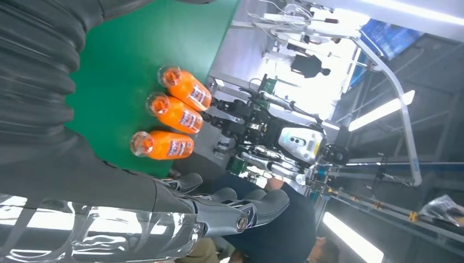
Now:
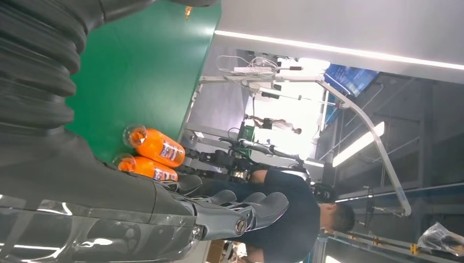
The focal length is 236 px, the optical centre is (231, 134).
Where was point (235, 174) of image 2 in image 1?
[251, 125]
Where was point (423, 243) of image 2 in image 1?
[426, 211]
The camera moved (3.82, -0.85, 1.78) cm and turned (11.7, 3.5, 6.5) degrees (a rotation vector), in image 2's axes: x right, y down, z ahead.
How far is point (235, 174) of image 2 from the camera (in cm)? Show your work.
Match in image 1: (251, 125)
Lens distortion: small
Corrected for the turn = (251, 125) rotated by (-11.7, -3.5, -6.5) degrees = (238, 172)
Shift in x = 238 − 235 = 3 px, too small to triangulate
Depth ≈ 230.0 cm
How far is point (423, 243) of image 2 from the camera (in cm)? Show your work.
Match in image 1: (426, 211)
Lens distortion: small
Corrected for the turn = (426, 211) rotated by (-11.7, -3.5, -6.5) degrees = (427, 240)
Shift in x = 427 − 423 = 4 px, too small to triangulate
Depth ≈ 106.2 cm
